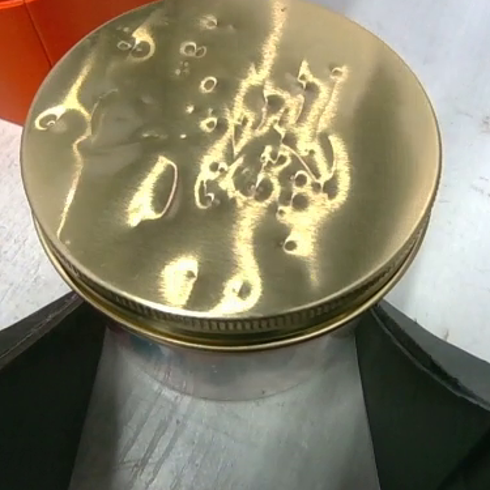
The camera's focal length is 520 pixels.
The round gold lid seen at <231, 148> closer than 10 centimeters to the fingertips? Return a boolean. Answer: true
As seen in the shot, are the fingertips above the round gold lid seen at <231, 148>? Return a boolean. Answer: false
